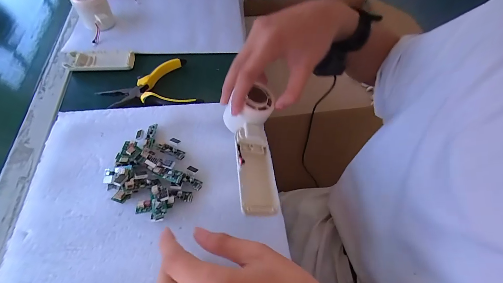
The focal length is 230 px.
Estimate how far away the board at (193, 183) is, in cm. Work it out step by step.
Edge pixels: (183, 176), (201, 187)
Physical size ≈ 2.5 cm
Size in pixels = √((201 - 183)² + (187 - 176)²) = 21 px
Distance = focal length · physical size / size in pixels = 230 · 2.5 / 21 = 27.4 cm
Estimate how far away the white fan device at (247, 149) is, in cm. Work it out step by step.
Edge pixels: (256, 82), (263, 216)
Physical size ≈ 15.9 cm
Size in pixels = √((263 - 256)² + (216 - 82)²) = 134 px
Distance = focal length · physical size / size in pixels = 230 · 15.9 / 134 = 27.3 cm
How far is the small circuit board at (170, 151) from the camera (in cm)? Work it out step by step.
Edge pixels: (155, 144), (184, 156)
Physical size ≈ 3.9 cm
Size in pixels = √((184 - 155)² + (156 - 144)²) = 31 px
Distance = focal length · physical size / size in pixels = 230 · 3.9 / 31 = 28.9 cm
